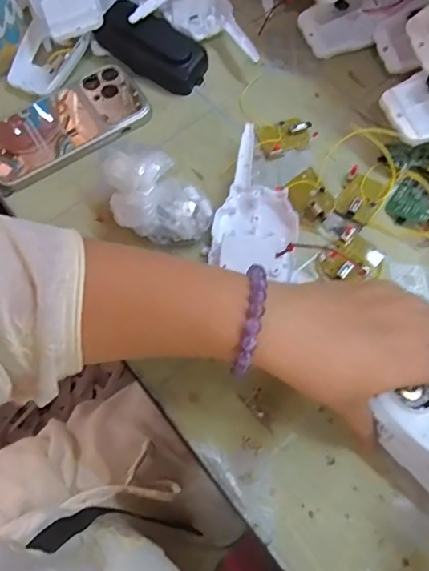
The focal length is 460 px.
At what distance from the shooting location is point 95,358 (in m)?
0.279

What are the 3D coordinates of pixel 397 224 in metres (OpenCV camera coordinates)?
(0.144, -0.048, 0.366)

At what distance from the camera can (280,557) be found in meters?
0.288

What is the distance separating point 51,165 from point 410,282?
30.8cm

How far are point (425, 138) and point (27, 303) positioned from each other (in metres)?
0.309

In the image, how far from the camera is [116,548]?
1.155ft

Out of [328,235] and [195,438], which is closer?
[195,438]

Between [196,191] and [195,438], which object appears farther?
[196,191]

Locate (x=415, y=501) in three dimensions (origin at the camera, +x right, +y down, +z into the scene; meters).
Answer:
(0.124, 0.133, 0.296)

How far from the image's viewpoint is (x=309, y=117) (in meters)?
0.415

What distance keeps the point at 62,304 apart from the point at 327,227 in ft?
0.724

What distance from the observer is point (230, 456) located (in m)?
0.311

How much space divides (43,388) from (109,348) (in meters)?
0.042

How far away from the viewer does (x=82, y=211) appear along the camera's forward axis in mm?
387

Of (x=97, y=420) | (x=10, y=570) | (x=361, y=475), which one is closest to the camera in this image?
(x=10, y=570)

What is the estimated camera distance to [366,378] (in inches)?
9.81

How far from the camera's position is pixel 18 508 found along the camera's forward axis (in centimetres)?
39.0

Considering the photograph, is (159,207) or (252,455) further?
(159,207)

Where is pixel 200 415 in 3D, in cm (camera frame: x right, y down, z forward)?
(-1.0, 8.7, 31.7)

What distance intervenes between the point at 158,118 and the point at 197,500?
0.349 meters

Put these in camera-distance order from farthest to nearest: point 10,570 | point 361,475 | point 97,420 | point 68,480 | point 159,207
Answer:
point 97,420 → point 68,480 → point 159,207 → point 361,475 → point 10,570

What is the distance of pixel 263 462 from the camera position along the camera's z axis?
1.012ft

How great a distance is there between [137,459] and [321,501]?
0.181 m
